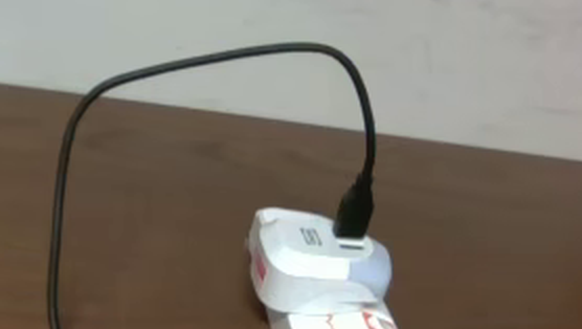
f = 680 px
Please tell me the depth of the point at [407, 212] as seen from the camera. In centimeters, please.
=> 53.3 centimeters.
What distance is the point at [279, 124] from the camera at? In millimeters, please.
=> 628 millimeters.
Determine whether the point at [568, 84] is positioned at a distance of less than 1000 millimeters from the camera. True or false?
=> True.
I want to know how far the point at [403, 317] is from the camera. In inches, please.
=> 16.3 inches.
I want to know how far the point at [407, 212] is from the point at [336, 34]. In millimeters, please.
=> 183 millimeters.
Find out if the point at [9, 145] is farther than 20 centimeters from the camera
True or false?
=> True.
